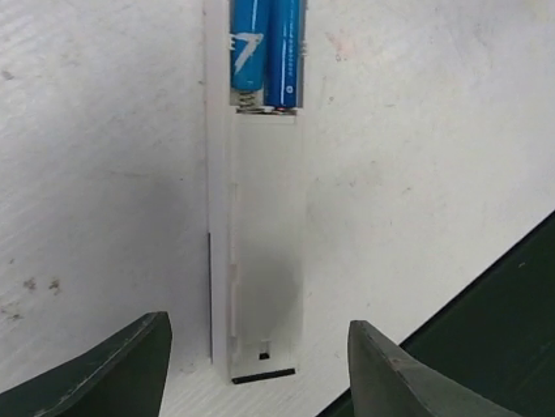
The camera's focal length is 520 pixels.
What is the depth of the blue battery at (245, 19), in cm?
15.9
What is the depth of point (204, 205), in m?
0.183
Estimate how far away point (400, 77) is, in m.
0.201
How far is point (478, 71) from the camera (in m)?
0.214
